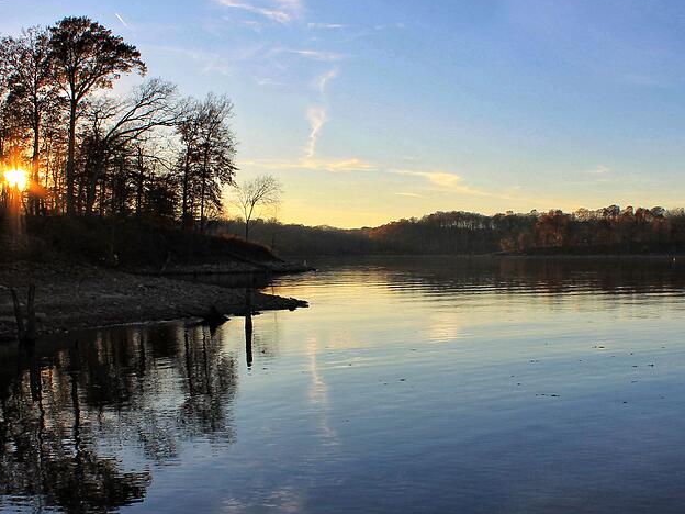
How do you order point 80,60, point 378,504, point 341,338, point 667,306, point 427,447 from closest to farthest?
point 378,504 < point 427,447 < point 341,338 < point 667,306 < point 80,60

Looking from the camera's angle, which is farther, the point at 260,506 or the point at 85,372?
the point at 85,372

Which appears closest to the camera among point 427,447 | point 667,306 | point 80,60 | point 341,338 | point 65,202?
point 427,447

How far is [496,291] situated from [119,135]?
34.2m

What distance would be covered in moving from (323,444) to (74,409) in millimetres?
7185

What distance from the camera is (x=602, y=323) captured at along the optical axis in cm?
3376

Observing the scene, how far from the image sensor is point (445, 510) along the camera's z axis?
32.4ft

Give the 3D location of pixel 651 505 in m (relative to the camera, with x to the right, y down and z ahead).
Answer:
(4.51, 3.63, 9.85)

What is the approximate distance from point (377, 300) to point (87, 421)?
3656 cm

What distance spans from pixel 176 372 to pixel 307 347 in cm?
670

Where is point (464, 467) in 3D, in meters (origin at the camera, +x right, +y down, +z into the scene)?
(2.13, 3.66, 11.80)

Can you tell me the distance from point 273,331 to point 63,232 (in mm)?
23898

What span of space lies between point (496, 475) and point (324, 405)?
6.24 m

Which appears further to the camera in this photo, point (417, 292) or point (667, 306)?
point (417, 292)

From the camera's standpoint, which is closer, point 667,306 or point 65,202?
point 667,306

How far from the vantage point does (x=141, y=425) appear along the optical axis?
1523 centimetres

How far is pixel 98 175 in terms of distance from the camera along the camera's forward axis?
61043mm

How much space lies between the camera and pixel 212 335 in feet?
103

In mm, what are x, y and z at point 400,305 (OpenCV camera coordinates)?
(3918, 3327, 46219)

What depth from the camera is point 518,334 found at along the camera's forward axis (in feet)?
98.9

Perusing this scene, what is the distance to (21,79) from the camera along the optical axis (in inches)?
2112

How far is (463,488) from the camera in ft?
35.3

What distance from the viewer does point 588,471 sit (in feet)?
37.5
